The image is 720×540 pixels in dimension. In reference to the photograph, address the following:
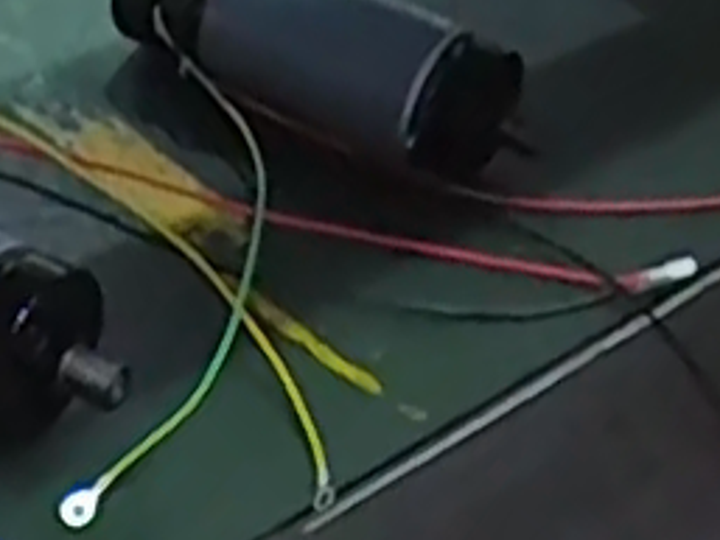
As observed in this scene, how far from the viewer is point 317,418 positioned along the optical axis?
2.114 ft

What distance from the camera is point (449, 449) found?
2.127 feet

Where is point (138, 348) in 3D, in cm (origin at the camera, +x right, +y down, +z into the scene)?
(-8.8, 3.1, 63.2)

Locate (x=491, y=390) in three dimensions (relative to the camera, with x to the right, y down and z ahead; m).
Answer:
(0.056, 0.052, 0.683)

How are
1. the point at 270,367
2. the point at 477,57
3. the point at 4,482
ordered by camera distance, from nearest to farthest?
the point at 4,482
the point at 270,367
the point at 477,57

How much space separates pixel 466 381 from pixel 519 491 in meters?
0.06

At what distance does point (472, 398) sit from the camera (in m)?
0.67

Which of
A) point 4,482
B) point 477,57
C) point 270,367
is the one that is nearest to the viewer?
point 4,482

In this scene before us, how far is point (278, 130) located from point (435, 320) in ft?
0.52

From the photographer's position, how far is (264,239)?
0.72 metres

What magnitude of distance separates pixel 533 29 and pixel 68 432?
1.836 feet

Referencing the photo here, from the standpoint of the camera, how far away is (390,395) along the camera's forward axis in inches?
26.20

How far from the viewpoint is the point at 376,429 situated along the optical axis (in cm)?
64.3

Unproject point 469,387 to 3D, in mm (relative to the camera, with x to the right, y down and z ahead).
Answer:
(46, 50, 678)

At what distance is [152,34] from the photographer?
84.2 cm

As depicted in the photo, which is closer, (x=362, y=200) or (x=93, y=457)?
(x=93, y=457)

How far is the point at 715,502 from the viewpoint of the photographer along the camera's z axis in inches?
25.46

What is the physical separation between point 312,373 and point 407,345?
52 mm

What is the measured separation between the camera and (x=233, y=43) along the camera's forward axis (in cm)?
82.5

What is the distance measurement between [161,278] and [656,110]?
42.3cm

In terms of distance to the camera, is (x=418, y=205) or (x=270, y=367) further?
(x=418, y=205)

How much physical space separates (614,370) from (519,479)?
0.08 meters

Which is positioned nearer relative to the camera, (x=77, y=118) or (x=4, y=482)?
(x=4, y=482)
